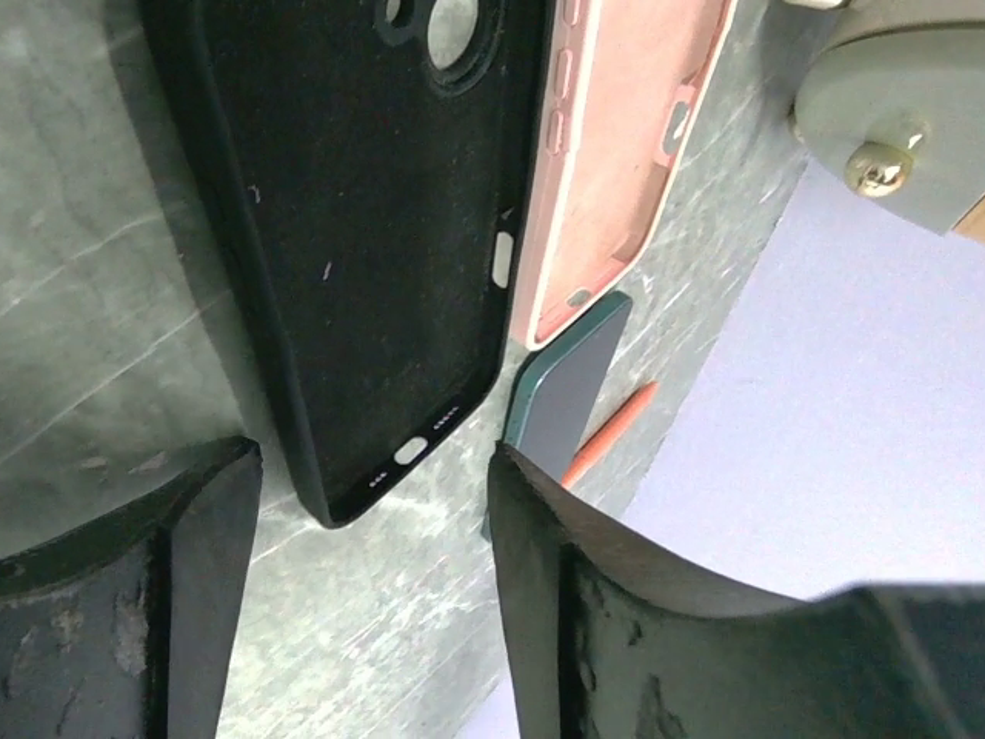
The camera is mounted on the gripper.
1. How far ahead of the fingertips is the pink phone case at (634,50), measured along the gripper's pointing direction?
0.097 meters
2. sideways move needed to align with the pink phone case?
0.068 meters right
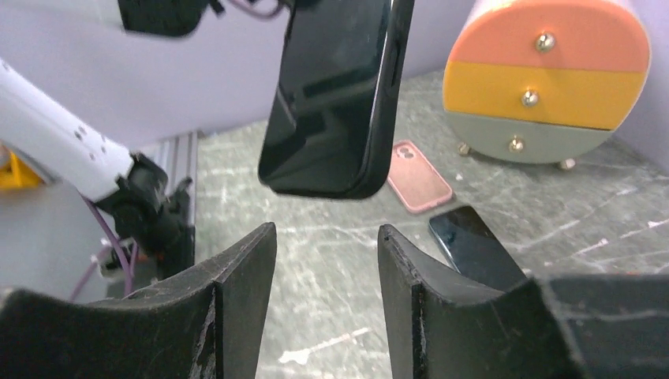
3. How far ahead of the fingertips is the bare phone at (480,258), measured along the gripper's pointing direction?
0.135 meters
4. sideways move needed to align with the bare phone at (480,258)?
0.186 meters right
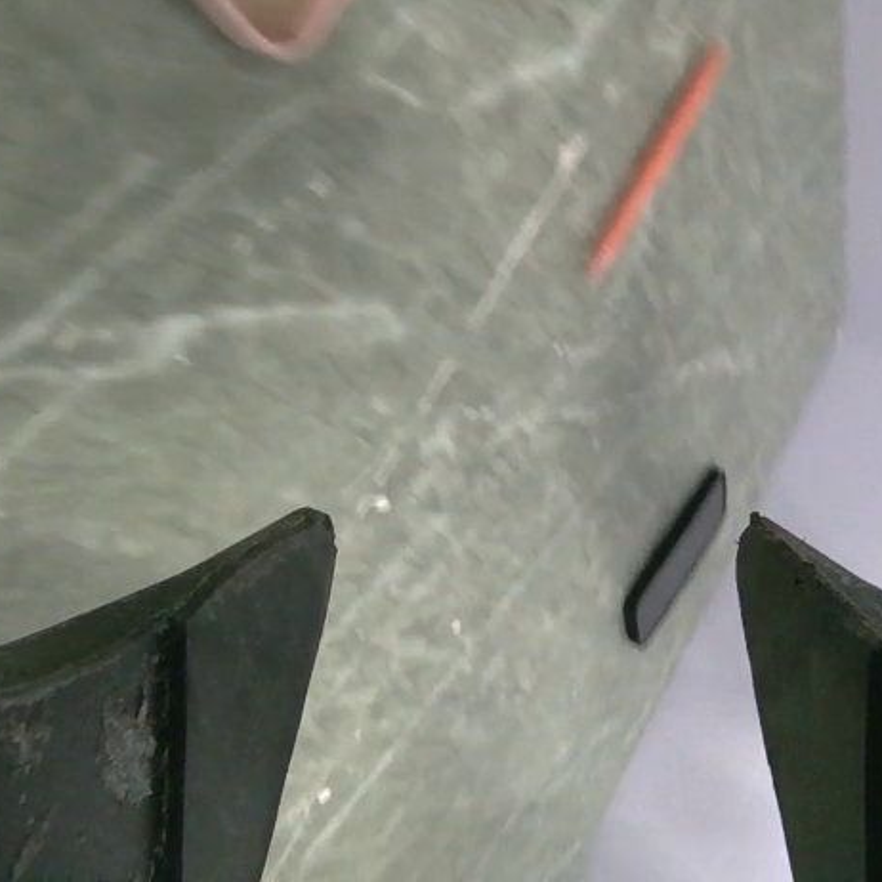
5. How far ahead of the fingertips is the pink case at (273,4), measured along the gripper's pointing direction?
0.132 meters
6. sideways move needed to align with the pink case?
0.069 meters left
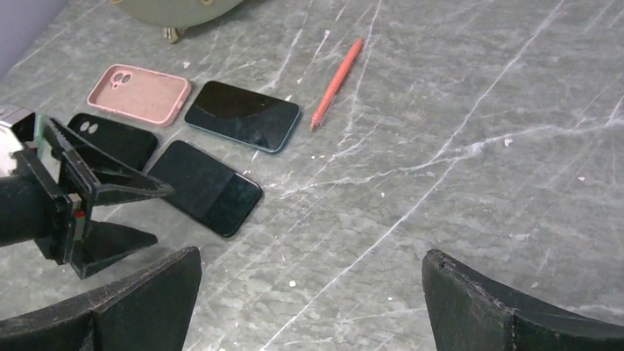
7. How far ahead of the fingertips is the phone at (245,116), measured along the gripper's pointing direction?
0.310 meters
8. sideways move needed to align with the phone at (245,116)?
0.095 meters left
